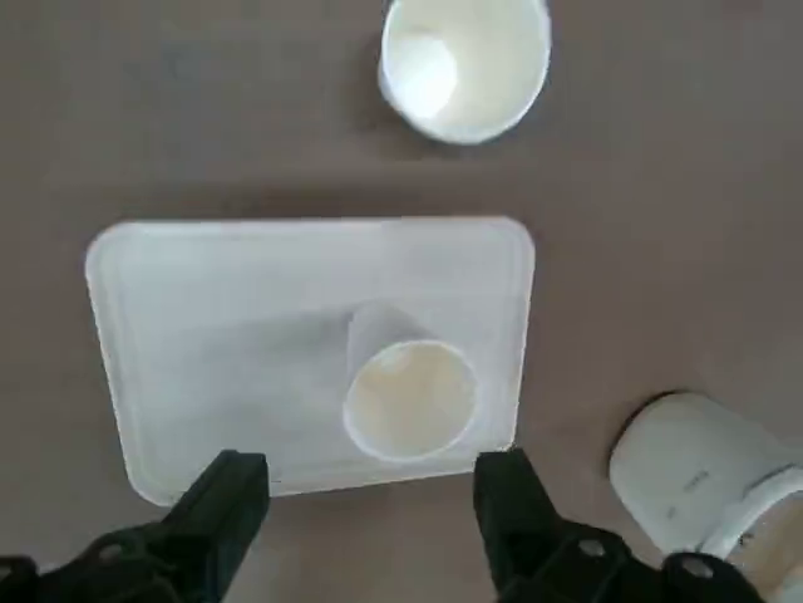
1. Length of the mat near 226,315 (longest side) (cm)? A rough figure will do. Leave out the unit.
31
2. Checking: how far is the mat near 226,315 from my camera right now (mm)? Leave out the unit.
335
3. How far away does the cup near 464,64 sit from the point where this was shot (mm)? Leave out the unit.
302
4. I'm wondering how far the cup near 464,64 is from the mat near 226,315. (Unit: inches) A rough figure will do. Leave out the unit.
9
